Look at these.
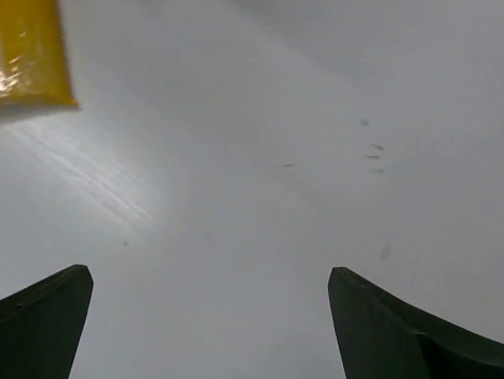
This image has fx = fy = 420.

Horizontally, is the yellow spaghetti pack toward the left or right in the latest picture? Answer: Left.
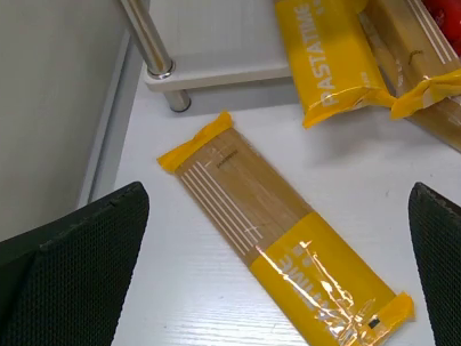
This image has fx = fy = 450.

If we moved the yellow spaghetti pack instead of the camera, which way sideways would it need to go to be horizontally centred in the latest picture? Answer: Left.
